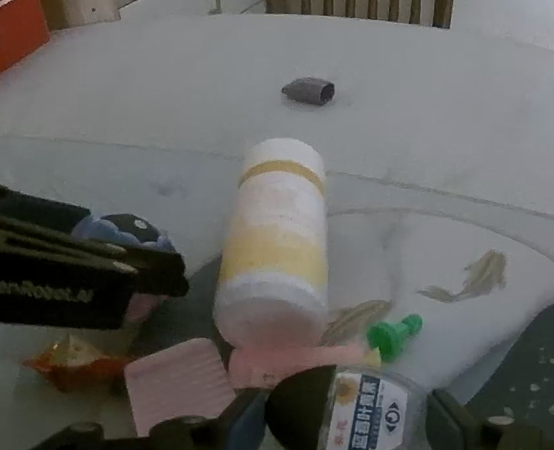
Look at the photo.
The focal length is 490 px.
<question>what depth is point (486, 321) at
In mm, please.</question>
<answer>201 mm</answer>
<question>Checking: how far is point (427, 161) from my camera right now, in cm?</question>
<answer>29.7 cm</answer>
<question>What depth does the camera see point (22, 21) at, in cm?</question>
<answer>61.4 cm</answer>
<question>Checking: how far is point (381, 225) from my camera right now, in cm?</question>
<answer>25.7 cm</answer>
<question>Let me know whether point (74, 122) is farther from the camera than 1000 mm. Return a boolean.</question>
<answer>false</answer>
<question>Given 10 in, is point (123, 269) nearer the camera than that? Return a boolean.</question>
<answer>true</answer>
